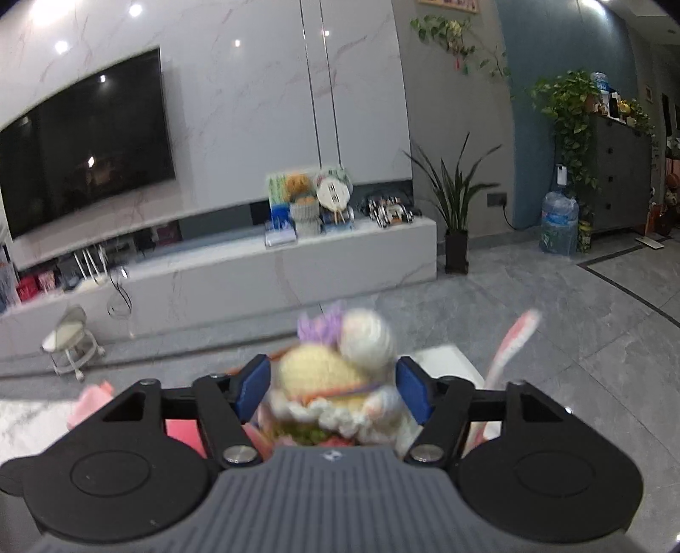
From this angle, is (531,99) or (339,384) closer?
(339,384)

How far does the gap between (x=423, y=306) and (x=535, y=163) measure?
54.11 inches

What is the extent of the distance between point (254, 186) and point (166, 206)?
0.472m

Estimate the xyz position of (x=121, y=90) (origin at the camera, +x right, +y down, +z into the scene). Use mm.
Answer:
(-1007, -925, 1037)

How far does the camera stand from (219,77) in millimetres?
1223

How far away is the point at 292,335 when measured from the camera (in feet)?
4.277

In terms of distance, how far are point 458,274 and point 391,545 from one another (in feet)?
5.634

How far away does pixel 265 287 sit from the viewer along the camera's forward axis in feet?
4.700

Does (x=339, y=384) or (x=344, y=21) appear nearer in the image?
(x=339, y=384)

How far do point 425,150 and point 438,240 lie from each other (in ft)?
1.714

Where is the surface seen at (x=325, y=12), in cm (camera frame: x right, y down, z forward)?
(-4.5, -138.4, 116.9)

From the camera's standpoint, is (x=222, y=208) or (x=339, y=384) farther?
(x=222, y=208)

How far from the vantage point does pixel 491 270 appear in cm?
161.1

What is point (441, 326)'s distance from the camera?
1222 mm

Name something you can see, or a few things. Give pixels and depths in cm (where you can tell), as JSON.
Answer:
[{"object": "water jug", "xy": [558, 221]}, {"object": "pink ear", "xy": [512, 345]}, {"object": "long white TV bench", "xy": [254, 272], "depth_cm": 139.4}, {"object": "small stool", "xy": [72, 340], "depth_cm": 107.8}, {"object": "crocheted burger-and-bunny toy", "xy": [335, 374], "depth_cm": 11.7}]

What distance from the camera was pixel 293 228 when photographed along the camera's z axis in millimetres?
1577

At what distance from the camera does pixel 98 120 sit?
1063mm

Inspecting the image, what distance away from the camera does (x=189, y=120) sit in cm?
127.8
